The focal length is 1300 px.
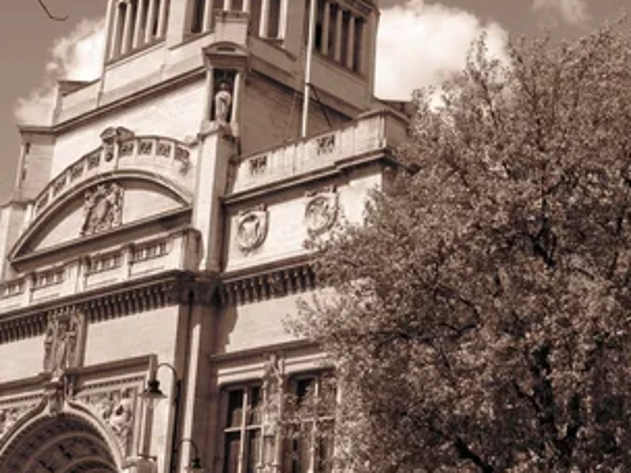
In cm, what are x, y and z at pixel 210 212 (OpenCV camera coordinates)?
(-338, -77, 4176)

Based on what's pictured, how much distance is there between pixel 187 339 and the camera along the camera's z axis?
4087cm

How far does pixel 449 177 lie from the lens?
81.0 ft

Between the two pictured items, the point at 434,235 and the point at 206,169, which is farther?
the point at 206,169

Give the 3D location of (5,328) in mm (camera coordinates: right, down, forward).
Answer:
(-11480, 3410, 48114)

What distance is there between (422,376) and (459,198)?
337 centimetres

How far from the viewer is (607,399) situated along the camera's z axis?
21.7m

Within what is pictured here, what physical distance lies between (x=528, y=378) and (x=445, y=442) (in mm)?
2057

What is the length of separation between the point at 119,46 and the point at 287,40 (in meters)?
7.99

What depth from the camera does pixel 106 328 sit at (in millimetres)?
43530

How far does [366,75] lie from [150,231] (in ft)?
46.4

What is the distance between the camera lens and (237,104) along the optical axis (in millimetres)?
45333

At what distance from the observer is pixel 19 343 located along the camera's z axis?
47412 mm

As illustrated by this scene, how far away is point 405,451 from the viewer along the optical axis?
2392cm

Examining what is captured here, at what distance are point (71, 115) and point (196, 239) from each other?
13954 millimetres

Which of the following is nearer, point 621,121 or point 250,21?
point 621,121

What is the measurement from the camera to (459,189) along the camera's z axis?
24027 millimetres

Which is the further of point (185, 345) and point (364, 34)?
point (364, 34)

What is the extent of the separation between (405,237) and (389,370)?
2.51m

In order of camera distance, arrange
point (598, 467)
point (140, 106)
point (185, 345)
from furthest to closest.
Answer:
point (140, 106)
point (185, 345)
point (598, 467)

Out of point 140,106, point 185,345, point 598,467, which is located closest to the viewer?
point 598,467

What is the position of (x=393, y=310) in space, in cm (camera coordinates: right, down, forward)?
(145, 137, 2424)

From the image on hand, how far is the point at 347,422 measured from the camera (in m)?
25.0
